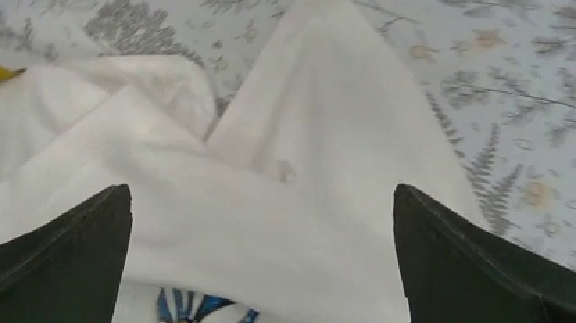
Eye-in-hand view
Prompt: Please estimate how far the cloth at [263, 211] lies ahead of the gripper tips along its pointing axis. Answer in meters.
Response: Approximately 0.066m.

